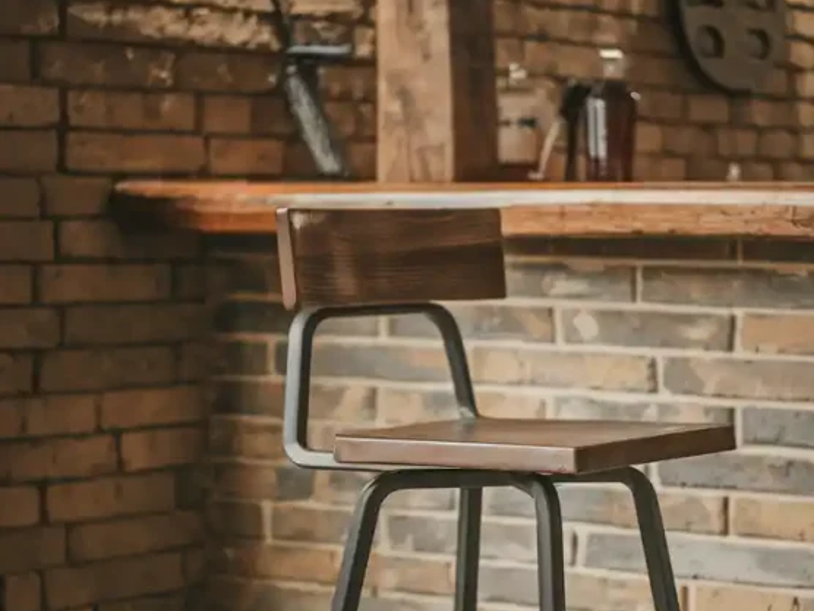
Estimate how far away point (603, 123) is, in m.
4.219
